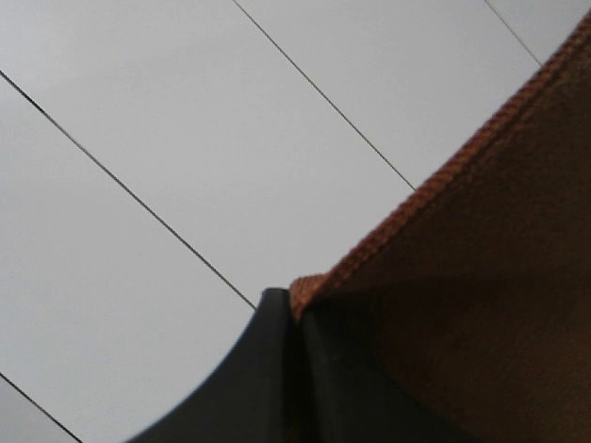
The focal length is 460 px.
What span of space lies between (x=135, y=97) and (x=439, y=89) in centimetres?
56.2

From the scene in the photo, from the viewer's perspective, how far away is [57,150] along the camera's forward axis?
0.672 meters

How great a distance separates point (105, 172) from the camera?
70.1 centimetres

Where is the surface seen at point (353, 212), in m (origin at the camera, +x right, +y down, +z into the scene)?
(0.108, -0.017, 0.857)

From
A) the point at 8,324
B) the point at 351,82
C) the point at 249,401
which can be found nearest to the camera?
the point at 249,401

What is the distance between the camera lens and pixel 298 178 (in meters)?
0.815

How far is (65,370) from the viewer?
27.36 inches

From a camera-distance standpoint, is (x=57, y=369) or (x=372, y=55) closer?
(x=57, y=369)

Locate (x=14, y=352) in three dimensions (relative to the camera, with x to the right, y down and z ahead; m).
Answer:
(-0.399, 0.186, 0.673)

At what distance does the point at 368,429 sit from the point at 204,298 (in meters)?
0.714

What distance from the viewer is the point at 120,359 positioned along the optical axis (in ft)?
2.355

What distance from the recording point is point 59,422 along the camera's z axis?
69.4cm

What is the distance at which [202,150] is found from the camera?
0.757 m

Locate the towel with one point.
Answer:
(481, 276)

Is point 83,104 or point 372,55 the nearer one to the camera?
point 83,104

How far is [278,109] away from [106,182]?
0.998 feet

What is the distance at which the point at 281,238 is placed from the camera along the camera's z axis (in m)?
0.811

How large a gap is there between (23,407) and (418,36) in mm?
899
